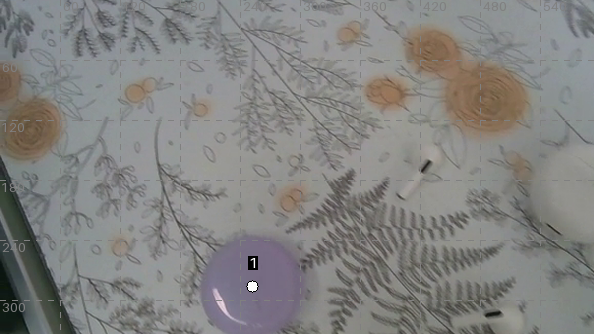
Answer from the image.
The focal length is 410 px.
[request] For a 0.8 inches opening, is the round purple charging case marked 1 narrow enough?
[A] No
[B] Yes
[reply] [A] No
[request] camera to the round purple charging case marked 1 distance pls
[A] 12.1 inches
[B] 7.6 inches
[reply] [B] 7.6 inches
